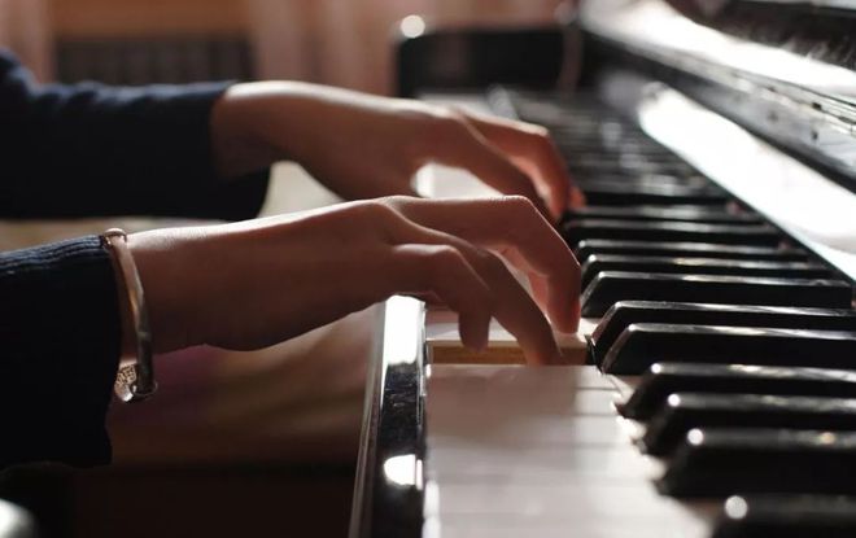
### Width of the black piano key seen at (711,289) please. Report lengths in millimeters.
8 millimeters.

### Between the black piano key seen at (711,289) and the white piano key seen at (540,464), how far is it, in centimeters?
12.5 centimeters.

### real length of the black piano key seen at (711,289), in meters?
0.083 meters.

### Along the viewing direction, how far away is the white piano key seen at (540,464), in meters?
0.409 meters.

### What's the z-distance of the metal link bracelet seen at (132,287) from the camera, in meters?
0.463 meters.

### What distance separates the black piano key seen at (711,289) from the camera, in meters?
0.509 meters.

